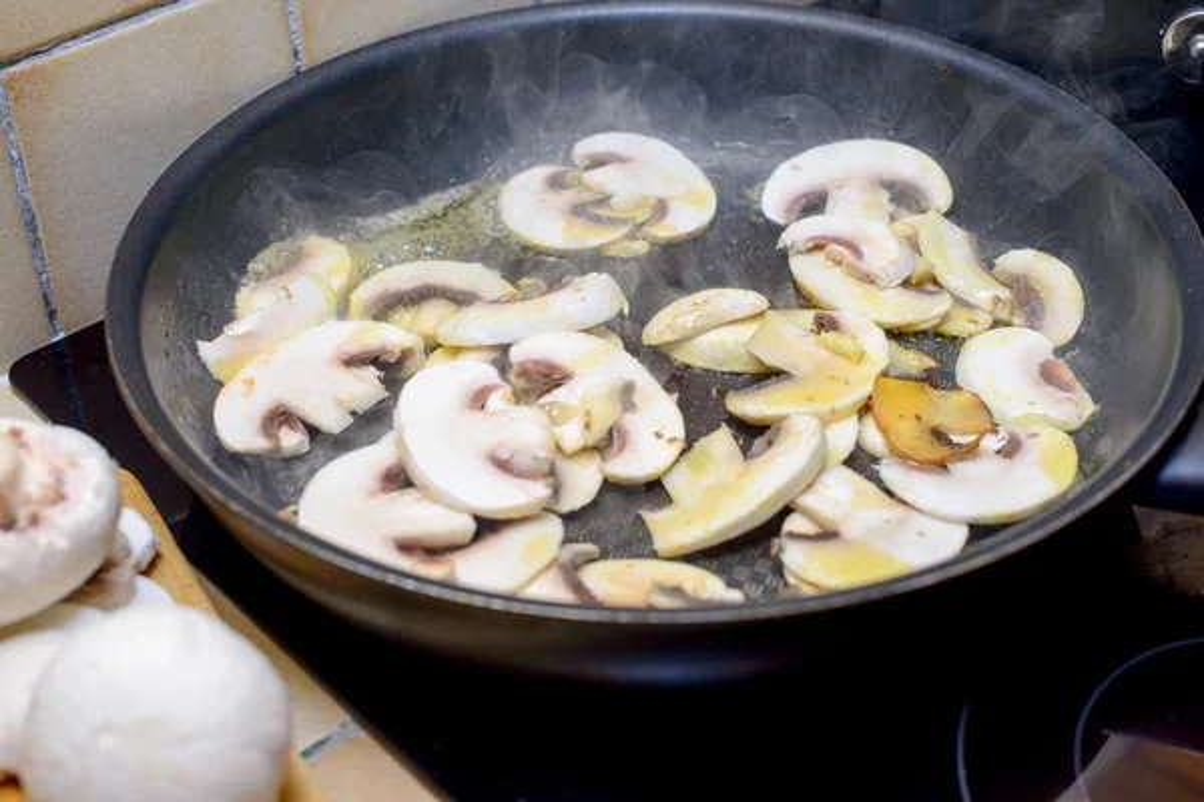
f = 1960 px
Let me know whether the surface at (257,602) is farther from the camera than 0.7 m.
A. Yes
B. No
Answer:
B
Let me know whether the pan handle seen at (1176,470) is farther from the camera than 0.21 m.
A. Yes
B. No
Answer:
A
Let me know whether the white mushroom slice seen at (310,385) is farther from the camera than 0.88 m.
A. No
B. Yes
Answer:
A
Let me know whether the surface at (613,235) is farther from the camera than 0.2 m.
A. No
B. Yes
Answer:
B
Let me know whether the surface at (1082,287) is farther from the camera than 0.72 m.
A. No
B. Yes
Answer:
A
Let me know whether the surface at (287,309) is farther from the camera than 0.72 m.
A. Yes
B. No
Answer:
B
